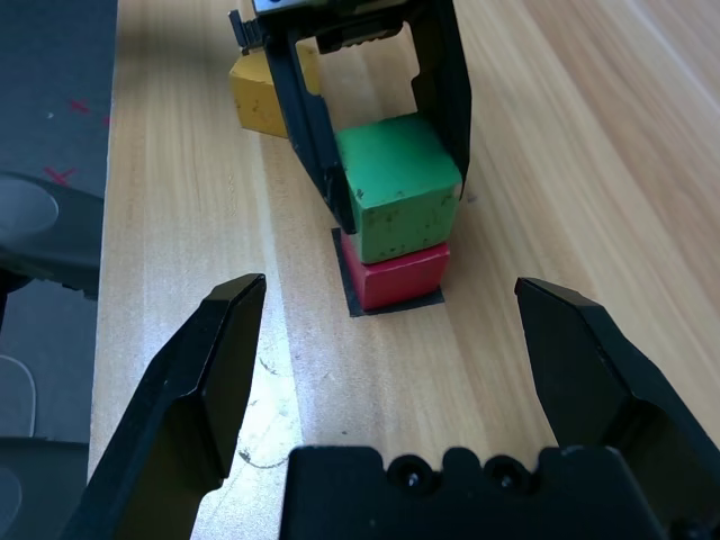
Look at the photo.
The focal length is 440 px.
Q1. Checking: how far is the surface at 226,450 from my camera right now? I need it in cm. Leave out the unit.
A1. 9.1

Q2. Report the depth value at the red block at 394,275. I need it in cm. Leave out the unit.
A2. 20.3

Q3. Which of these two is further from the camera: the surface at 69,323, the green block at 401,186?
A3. surface at 69,323

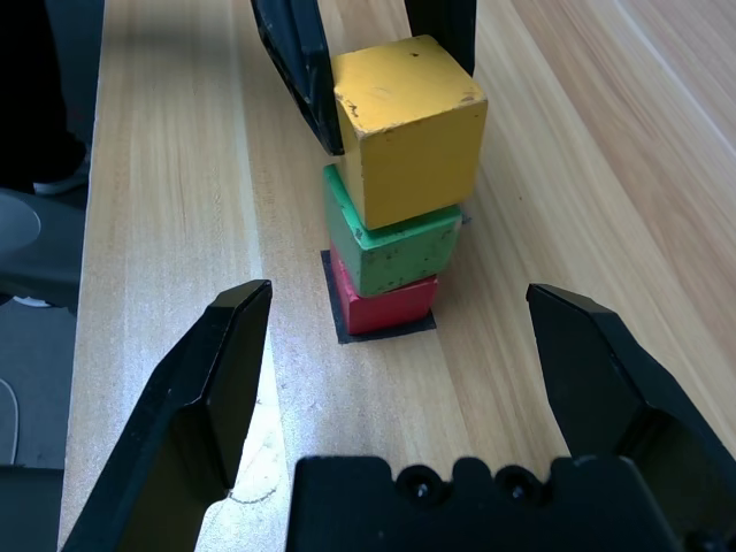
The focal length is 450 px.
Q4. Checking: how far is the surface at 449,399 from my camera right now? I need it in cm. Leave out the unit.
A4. 21.1

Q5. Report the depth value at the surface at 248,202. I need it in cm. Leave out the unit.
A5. 26.3

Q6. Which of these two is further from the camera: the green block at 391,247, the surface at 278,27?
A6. green block at 391,247

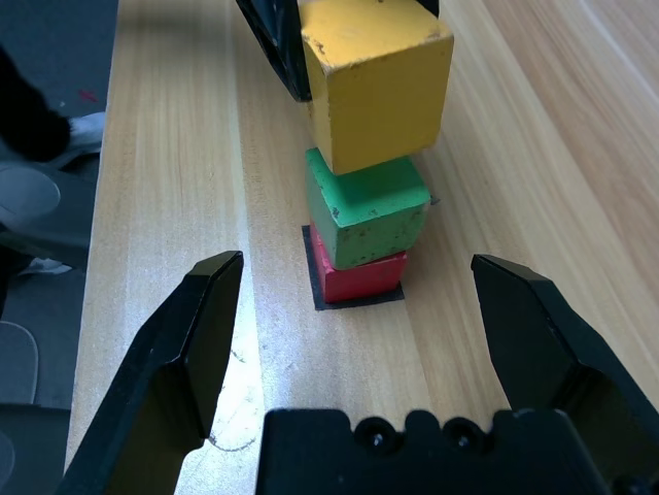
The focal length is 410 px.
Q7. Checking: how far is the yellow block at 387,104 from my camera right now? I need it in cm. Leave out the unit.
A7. 12.8

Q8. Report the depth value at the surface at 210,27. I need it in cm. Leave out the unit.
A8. 33.8

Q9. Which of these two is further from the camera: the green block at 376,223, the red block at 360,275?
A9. red block

